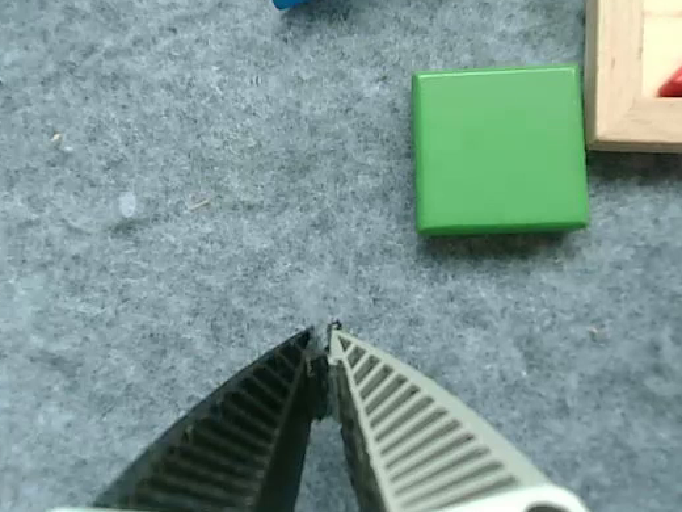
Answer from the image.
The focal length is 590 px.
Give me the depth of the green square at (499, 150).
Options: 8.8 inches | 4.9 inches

4.9 inches

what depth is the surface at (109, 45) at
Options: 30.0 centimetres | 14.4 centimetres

14.4 centimetres

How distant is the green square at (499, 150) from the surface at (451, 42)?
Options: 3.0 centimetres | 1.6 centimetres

3.0 centimetres

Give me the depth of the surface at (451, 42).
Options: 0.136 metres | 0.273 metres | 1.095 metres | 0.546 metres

0.136 metres

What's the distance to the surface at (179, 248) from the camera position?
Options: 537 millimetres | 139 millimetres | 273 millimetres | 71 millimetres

139 millimetres

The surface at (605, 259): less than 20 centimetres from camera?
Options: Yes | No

Yes

